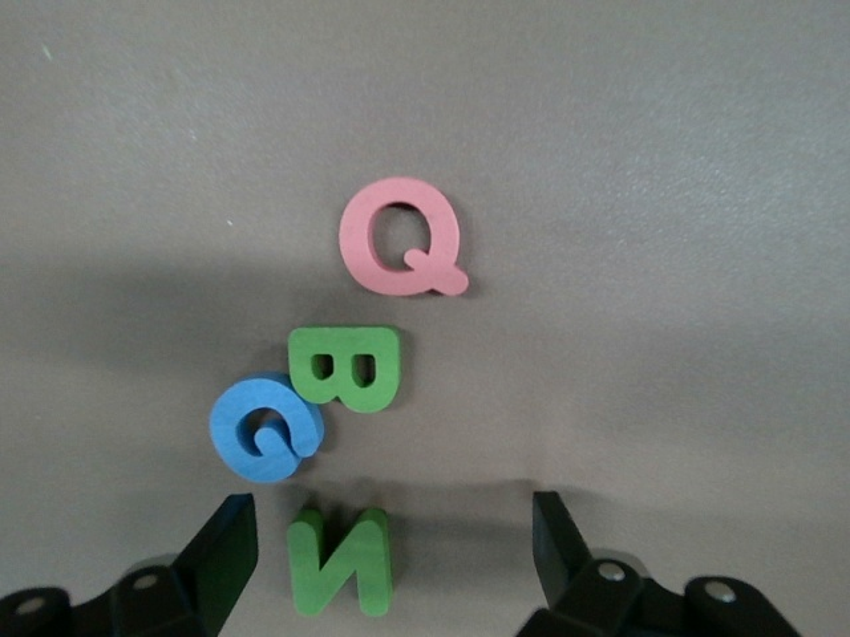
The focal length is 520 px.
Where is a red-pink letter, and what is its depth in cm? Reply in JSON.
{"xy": [434, 271], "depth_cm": 13.9}
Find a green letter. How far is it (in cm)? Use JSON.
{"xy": [361, 554], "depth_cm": 15.0}
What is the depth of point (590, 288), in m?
0.145
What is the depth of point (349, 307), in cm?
15.0
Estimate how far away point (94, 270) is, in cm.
15.4
